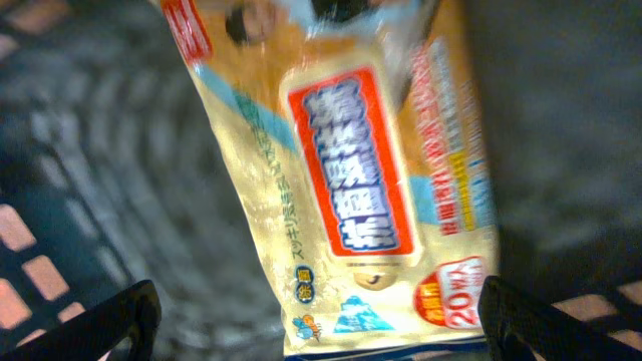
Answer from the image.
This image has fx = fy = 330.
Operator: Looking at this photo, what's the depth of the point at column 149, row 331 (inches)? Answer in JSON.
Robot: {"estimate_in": 3.6}
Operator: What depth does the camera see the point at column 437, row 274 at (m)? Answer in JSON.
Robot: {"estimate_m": 0.189}
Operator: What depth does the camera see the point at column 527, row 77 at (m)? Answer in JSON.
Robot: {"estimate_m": 0.152}
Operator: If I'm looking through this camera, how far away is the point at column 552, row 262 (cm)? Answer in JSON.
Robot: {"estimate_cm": 18.2}
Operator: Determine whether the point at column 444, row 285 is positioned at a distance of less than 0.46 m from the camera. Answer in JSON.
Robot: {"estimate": true}
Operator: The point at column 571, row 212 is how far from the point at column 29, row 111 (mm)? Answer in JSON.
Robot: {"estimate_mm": 320}
